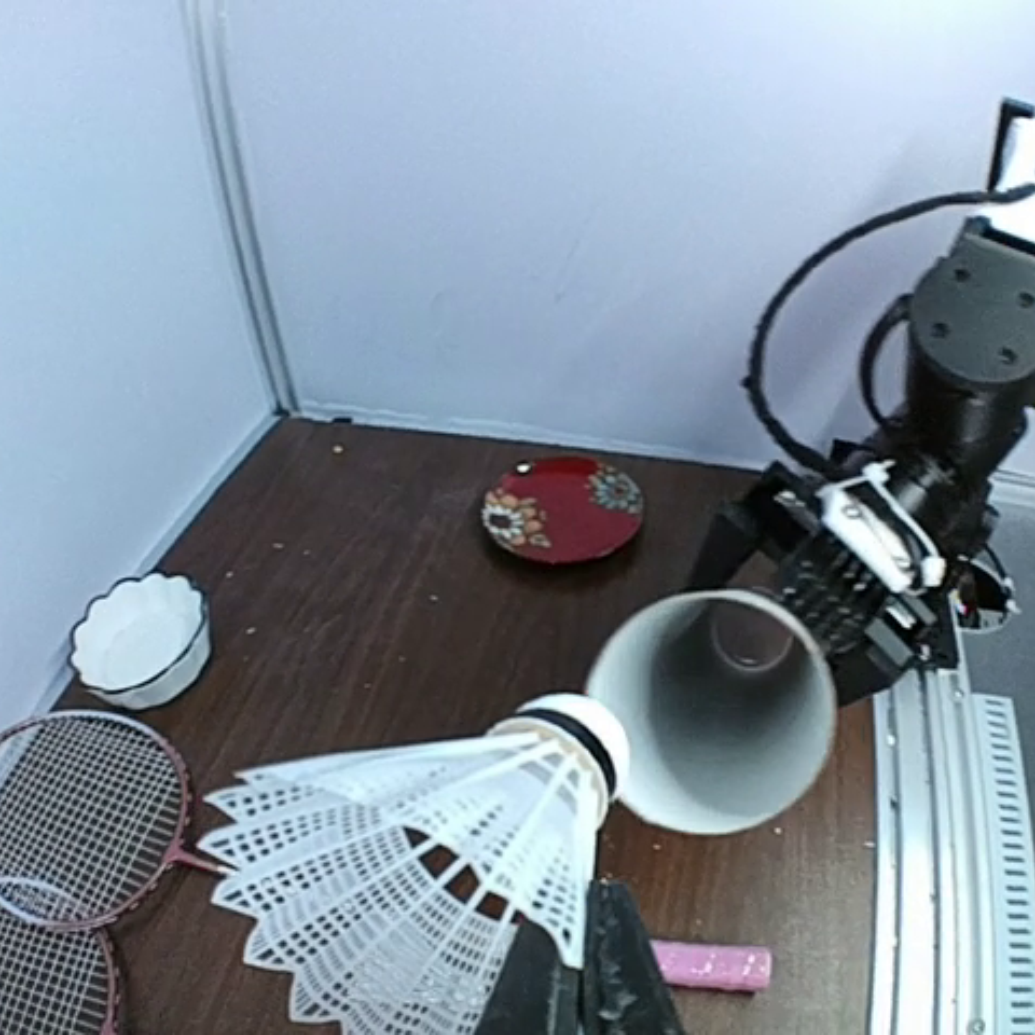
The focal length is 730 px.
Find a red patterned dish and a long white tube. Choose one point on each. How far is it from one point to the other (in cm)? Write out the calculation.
Red patterned dish: at (561, 509), depth ≈ 71.7 cm
Long white tube: at (712, 708), depth ≈ 21.3 cm
Offset across the image ≈ 9.7 cm
Depth offset = 71.7 - 21.3 = 50.4 cm
Straight-line distance = √(offset across the image² + depth offset²) = √(9.7² + 50.4²) = 51.3 cm
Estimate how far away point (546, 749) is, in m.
0.13
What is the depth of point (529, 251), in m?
0.73
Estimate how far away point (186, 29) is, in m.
0.58
